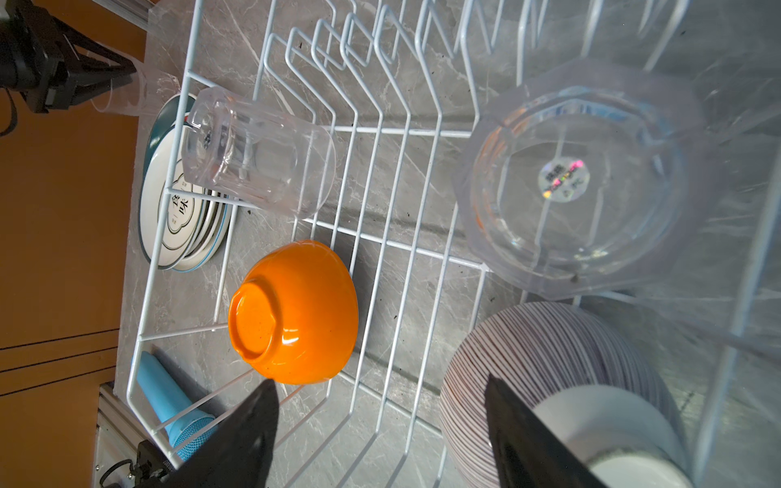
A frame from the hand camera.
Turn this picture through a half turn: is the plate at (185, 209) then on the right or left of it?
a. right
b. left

a. right

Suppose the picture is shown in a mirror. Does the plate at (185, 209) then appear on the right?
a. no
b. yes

b. yes

